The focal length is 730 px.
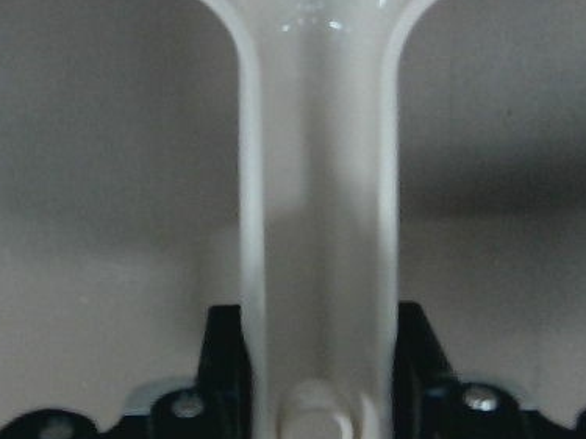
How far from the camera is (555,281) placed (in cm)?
23.4

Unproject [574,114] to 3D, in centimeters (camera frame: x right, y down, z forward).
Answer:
(8.4, -3.2, 22.2)

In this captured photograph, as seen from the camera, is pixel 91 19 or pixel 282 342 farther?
pixel 91 19

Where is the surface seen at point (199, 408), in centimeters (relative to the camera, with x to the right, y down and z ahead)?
(-1.4, 2.8, 11.0)

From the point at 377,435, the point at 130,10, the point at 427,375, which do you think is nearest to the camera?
the point at 427,375

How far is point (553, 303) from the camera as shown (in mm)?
236

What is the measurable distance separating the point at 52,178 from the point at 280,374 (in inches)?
4.20

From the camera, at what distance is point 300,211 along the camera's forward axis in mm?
151

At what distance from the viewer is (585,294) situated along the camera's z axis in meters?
0.235

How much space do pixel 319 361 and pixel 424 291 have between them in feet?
0.282

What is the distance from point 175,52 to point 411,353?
0.394 ft

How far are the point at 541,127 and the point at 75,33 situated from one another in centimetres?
14.1

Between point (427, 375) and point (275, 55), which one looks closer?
point (427, 375)

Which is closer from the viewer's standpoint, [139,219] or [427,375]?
[427,375]

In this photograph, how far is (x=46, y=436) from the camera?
0.338ft

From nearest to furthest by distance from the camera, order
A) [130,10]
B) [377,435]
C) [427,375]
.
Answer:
[427,375] < [377,435] < [130,10]

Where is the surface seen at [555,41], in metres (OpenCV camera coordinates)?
(0.077, -0.053, 0.217)

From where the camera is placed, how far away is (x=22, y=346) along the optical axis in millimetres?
231

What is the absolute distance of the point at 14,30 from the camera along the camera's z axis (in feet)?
0.683

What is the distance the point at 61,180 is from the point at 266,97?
0.097 m

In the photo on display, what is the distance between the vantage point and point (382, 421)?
5.77 inches

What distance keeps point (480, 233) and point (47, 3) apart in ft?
0.482

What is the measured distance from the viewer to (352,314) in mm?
151
